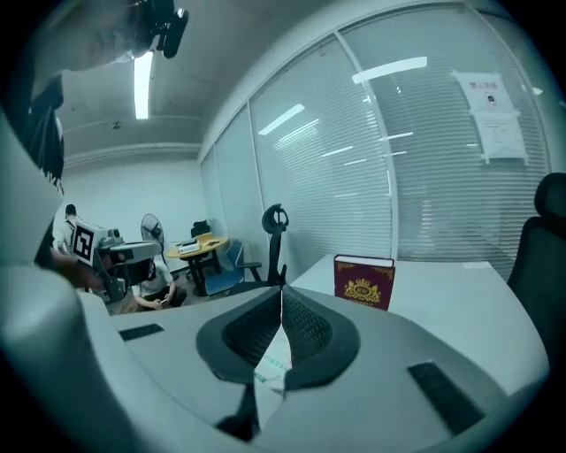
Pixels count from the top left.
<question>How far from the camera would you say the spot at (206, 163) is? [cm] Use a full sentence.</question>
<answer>The range from the camera to the spot at (206, 163) is 233.6 cm.</answer>
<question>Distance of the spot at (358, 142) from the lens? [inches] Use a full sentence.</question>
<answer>The estimated depth of the spot at (358, 142) from the camera is 24.7 in.</answer>
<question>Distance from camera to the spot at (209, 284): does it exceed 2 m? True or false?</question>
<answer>false</answer>
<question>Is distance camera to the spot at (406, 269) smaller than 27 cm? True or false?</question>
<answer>false</answer>
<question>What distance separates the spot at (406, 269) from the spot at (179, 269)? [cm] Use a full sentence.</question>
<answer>The direct distance between the spot at (406, 269) and the spot at (179, 269) works out to 369.9 cm.</answer>
